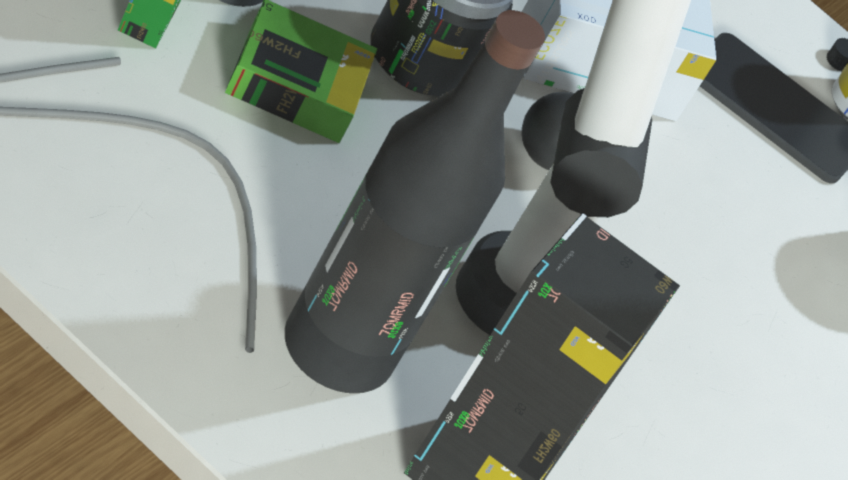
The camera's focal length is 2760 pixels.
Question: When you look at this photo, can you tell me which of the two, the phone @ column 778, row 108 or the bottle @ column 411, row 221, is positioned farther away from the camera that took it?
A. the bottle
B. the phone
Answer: B

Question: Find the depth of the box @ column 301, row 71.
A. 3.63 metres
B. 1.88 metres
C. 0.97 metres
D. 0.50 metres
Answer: B

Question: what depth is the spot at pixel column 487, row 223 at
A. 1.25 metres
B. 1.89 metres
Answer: B

